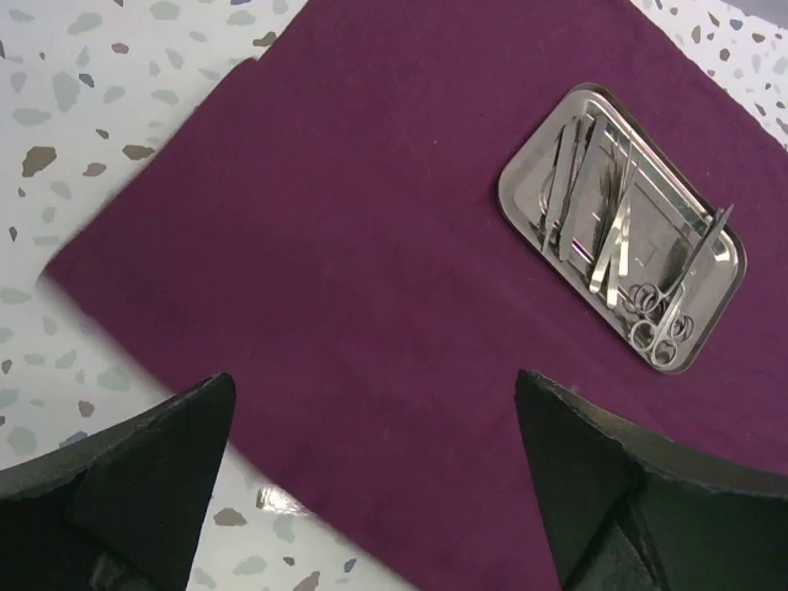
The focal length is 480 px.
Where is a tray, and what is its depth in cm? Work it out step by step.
Pixel: (671, 218)
Opposite edges: (534, 133), (717, 320)
Apparent size = √((717 - 534)² + (320 - 133)²) = 262 px
Actual size ≈ 24.7 cm
Depth = focal length × actual size / apparent size = 480 × 24.7 / 262 = 45.3 cm
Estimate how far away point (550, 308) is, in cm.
40.0
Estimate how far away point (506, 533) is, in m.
0.37
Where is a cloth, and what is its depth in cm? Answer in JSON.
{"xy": [315, 246], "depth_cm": 34.9}
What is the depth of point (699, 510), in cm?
6.1
